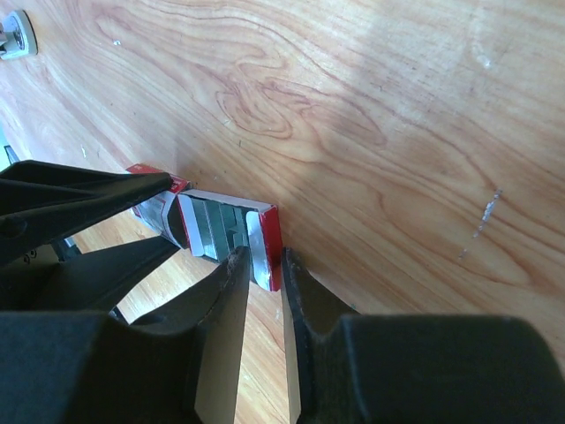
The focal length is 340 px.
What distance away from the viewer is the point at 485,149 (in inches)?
3.24

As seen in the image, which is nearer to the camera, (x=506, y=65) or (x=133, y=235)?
(x=506, y=65)

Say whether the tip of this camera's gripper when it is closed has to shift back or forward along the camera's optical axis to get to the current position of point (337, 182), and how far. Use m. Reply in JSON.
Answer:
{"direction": "back", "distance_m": 0.030}

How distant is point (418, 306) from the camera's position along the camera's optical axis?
0.11 m

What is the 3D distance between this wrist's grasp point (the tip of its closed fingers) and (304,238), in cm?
2.0

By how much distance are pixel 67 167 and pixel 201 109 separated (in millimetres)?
89

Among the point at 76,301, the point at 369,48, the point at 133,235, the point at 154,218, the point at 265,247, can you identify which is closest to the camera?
the point at 369,48

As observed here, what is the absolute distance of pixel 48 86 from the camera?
33.8 cm

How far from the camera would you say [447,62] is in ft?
0.27

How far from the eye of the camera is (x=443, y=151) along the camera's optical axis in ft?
0.29

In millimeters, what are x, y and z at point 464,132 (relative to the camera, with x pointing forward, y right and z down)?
(84, 46, -19)

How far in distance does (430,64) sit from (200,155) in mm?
120

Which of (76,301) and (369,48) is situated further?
(76,301)

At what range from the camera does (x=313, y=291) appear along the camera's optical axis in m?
0.09

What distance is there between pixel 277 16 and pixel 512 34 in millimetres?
70

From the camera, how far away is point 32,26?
1.019 feet

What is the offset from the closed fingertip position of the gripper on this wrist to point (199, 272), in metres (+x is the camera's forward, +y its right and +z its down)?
(0.078, -0.047, 0.022)

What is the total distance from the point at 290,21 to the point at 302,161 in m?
0.05

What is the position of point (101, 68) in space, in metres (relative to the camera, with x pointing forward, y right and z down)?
(0.230, -0.120, -0.096)

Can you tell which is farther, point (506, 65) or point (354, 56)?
point (354, 56)

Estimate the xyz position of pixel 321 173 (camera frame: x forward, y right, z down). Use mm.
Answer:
(122, 15, -13)

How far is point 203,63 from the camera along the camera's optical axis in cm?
15.0

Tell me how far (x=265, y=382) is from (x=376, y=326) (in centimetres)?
20.4

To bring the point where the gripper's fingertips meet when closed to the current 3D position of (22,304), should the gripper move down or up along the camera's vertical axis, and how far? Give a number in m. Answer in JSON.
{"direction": "down", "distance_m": 0.029}

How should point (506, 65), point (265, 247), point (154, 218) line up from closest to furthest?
1. point (506, 65)
2. point (265, 247)
3. point (154, 218)

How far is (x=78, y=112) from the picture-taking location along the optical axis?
30.0 centimetres

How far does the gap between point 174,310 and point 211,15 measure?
116 millimetres
